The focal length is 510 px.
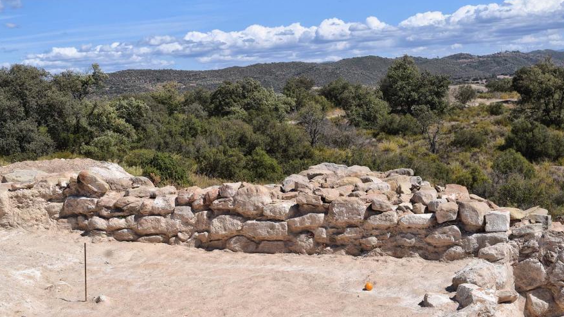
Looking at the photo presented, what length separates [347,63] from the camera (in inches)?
3124

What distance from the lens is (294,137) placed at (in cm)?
1864

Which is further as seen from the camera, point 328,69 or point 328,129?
point 328,69

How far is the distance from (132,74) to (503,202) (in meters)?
56.2

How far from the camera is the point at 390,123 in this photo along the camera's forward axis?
957 inches

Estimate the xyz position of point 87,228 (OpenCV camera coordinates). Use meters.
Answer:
(-2.97, 1.07, 7.82)

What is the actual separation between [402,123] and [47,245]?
19135 millimetres

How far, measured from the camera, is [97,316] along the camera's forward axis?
5.33 meters

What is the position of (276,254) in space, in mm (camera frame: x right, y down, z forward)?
(-72, 1348, 7130)

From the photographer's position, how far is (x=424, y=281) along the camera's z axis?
602cm

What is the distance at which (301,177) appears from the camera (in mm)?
8224

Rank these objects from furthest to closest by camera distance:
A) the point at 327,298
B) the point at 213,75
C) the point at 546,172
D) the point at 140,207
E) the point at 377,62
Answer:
the point at 377,62 → the point at 213,75 → the point at 546,172 → the point at 140,207 → the point at 327,298

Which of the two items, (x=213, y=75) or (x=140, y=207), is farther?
(x=213, y=75)

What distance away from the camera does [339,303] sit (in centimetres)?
554

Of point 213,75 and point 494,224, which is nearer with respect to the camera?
point 494,224

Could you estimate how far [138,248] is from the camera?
7408 mm

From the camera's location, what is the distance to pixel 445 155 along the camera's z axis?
63.8ft

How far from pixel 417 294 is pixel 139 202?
421 cm

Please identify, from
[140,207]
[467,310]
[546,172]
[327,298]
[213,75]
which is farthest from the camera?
[213,75]

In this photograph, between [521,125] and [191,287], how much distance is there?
17.5m

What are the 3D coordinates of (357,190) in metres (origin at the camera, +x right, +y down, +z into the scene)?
(1.10, 0.46, 7.43)

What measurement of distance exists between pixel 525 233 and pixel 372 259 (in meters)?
1.91

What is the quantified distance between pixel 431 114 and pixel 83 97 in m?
15.8
